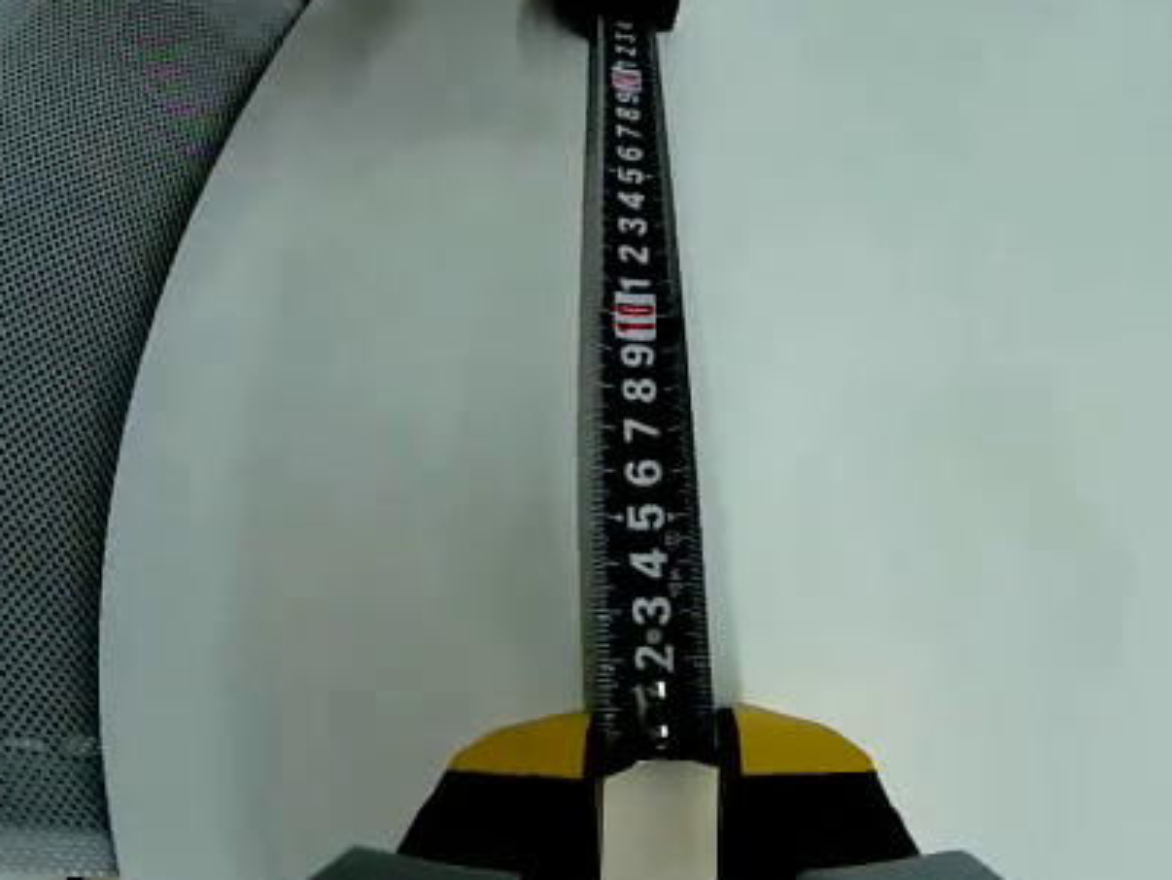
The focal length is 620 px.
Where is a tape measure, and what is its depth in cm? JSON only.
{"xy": [645, 598], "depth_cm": 11.5}
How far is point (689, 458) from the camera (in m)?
0.128
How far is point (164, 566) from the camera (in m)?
0.137
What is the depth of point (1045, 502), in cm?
13.8
